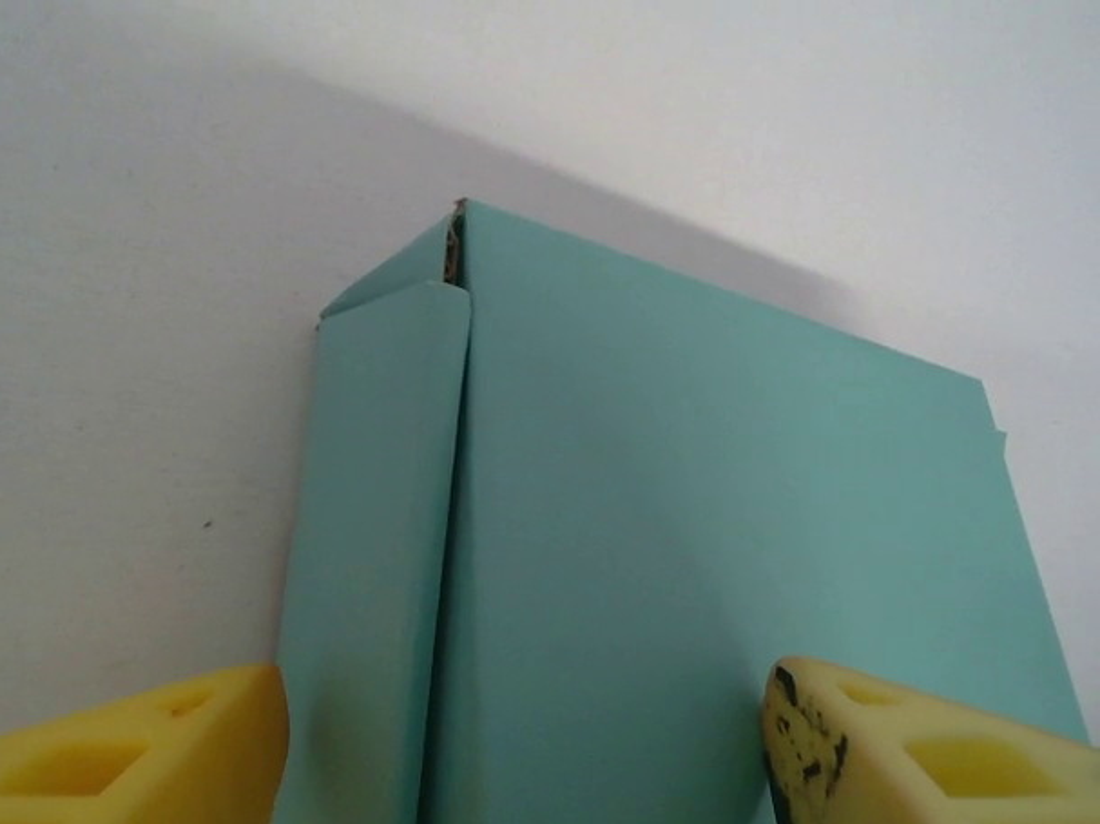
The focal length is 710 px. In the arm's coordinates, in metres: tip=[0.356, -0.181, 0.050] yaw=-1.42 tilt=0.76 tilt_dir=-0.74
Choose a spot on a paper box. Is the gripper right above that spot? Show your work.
Paper box: pixel (606, 484)
Going straight down, the gripper lands at: (528, 698)
Offset right in the picture ≈ 0.007 m
Offset up in the picture ≈ 0.027 m
Picture right, in the arm's axes = (cos(yaw), sin(yaw)) = (cos(-1.42), sin(-1.42)) = (0.150, -0.989)
Picture up, in the arm's axes = (-sin(yaw), cos(yaw)) = (0.989, 0.150)
Move = offset right · picture right + offset up · picture up = 0.007 · (0.150, -0.989) + 0.027 · (0.989, 0.150) = (0.028, -0.003) m
Target = tip + move = (0.356, -0.181) + (0.028, -0.003) = (0.384, -0.184) m
Distance to move = √(0.028² + (-0.003)²) = 0.028 m
Lined up (within 0.02 m)? 0.028 ≥ 0.02, so no
